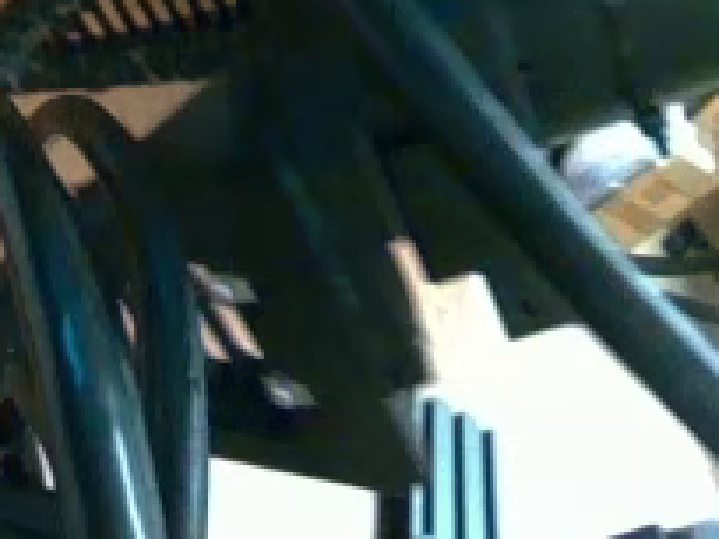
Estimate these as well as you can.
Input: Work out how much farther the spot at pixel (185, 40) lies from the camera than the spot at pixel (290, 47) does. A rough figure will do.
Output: Something like 10 centimeters.
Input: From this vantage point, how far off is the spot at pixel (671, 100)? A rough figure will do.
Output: The depth is 18 centimeters.
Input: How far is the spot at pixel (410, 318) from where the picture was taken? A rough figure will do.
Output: It's 15 centimeters away.
